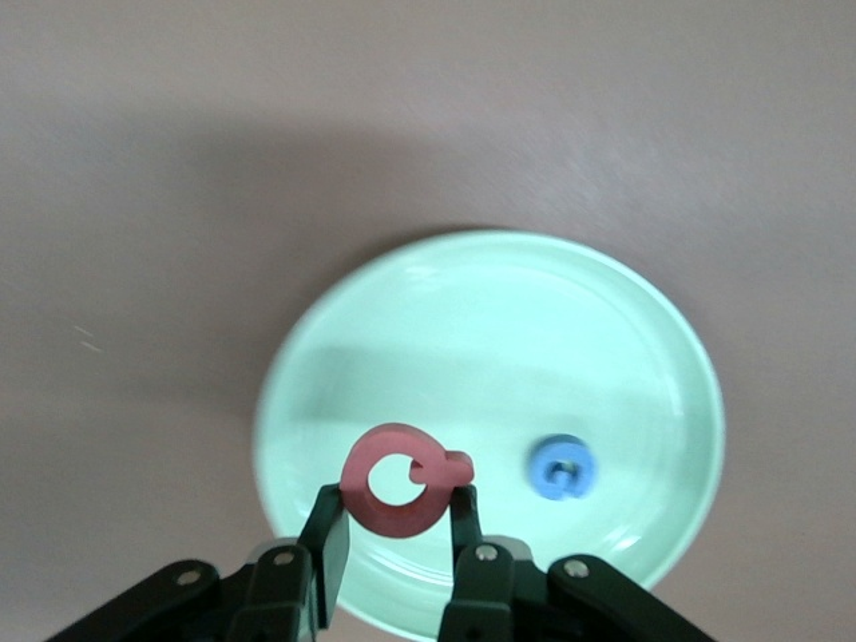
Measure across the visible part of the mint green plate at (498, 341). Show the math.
Physical size: about 19.2 cm
Opposite edges: (272, 365), (724, 429)
Size in pixels = sqrt((724 - 272)^2 + (429 - 365)^2) = 457 px
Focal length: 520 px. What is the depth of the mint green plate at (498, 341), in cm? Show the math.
Distance from the camera = focal length * physical size / size in pixels = 520 * 19.2 / 457 = 21.8 cm
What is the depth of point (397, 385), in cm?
23.2
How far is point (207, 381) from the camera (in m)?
0.236
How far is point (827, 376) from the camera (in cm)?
23.9
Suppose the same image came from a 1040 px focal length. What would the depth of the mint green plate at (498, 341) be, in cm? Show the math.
Distance from the camera = focal length * physical size / size in pixels = 1040 * 19.2 / 457 = 43.7 cm
